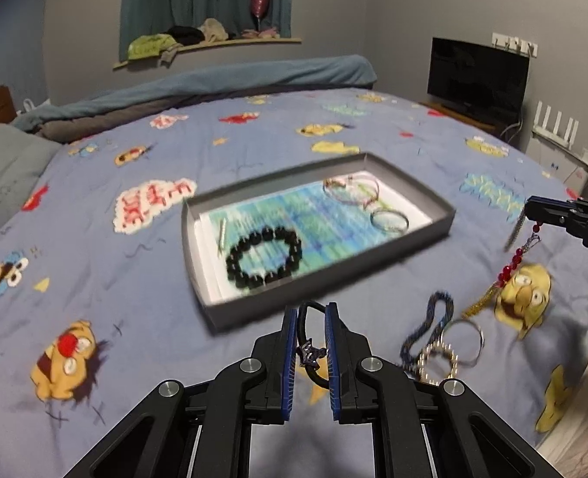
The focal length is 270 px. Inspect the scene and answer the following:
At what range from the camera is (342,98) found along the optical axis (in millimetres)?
974

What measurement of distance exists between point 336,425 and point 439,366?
97mm

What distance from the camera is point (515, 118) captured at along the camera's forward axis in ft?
3.21

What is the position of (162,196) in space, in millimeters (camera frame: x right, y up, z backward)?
(-217, 71, -401)

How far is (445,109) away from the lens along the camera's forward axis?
135.7 cm

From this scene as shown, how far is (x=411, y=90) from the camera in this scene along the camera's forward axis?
178.5 cm

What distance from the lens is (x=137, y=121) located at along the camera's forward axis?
0.86 meters

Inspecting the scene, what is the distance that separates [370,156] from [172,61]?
7.043 ft

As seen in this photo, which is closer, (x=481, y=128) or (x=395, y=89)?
(x=481, y=128)

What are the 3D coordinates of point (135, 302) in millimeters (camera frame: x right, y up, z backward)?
(-169, -65, -242)

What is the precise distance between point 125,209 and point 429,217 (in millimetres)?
461

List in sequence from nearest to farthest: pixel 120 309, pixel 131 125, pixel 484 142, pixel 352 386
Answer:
pixel 352 386 → pixel 120 309 → pixel 484 142 → pixel 131 125

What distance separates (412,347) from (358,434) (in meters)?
0.09

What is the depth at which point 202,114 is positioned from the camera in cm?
84.6

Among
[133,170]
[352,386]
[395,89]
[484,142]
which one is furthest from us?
[395,89]

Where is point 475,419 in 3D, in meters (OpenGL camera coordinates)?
(0.045, -0.046, -0.044)

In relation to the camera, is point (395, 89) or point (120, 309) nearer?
point (120, 309)

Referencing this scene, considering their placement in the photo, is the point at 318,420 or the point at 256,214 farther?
the point at 256,214

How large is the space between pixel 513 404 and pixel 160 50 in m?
2.47

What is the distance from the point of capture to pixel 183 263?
11.28 inches

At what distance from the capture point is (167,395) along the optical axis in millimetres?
61

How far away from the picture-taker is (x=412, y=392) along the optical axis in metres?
0.06

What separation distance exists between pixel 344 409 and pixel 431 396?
0.090 ft
